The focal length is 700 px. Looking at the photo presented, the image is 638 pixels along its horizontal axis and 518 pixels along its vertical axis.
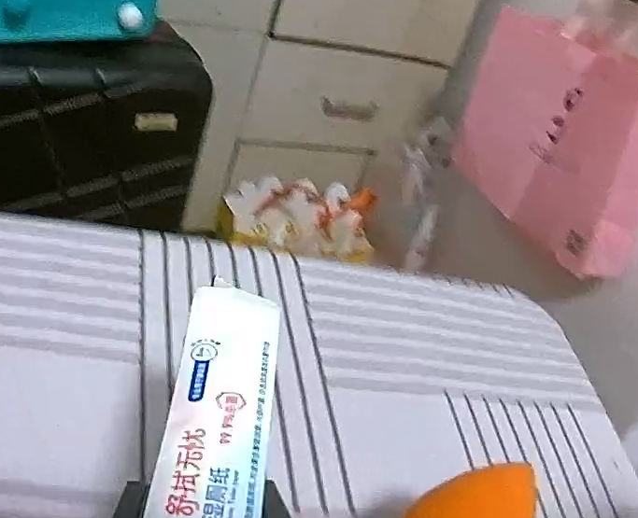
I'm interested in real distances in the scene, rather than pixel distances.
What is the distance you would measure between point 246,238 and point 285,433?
0.88 meters

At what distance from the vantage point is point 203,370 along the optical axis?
148 millimetres

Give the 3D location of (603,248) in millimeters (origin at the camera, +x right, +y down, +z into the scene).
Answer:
(346, -19, 794)

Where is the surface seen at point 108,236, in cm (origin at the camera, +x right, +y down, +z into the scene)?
(-9.0, -1.1, 29.0)

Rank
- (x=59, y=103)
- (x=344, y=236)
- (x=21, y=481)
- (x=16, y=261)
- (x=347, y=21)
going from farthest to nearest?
1. (x=344, y=236)
2. (x=347, y=21)
3. (x=59, y=103)
4. (x=16, y=261)
5. (x=21, y=481)

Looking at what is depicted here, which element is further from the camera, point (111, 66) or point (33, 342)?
point (111, 66)

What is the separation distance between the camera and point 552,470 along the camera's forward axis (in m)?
0.27

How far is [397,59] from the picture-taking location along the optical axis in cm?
111.7

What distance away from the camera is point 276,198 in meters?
1.19

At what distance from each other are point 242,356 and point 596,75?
786 mm

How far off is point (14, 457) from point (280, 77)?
93.6 cm

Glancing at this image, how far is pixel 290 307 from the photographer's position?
295mm

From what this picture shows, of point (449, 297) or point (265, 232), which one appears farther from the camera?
point (265, 232)

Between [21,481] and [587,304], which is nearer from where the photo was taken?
[21,481]

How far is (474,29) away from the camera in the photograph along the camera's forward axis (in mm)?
1124

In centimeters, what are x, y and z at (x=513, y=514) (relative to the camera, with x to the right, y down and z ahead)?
(5.4, 6.6, 17.3)

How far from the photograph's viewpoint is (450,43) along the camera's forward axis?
1.13m

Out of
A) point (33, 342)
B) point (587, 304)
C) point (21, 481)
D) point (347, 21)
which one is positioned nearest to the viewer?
point (21, 481)

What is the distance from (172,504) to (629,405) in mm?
808

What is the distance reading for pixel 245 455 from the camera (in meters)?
0.13

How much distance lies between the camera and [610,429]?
310 millimetres

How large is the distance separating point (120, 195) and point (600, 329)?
2.051ft

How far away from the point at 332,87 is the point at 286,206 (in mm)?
221
